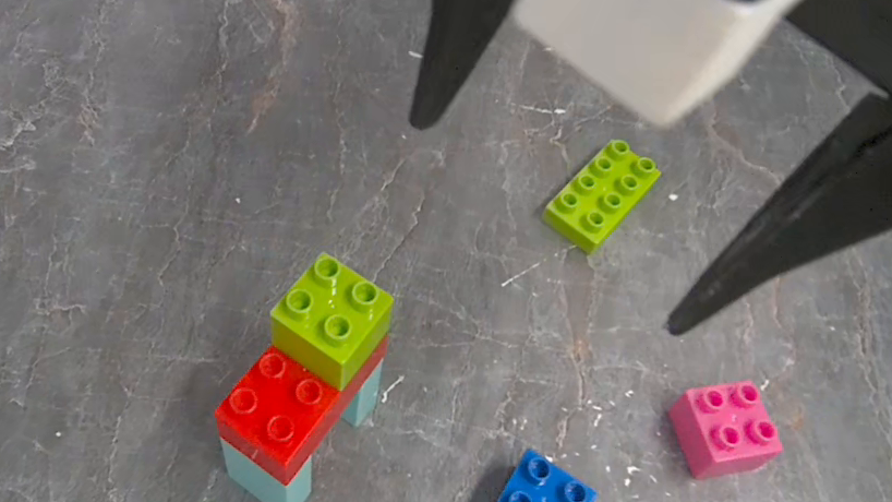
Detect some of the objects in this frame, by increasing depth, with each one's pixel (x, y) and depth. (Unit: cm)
1. green toy block: [334, 319], 24.7 cm
2. red toy block: [276, 416], 24.8 cm
3. pink toy block: [721, 430], 30.2 cm
4. green toy block: [591, 206], 37.3 cm

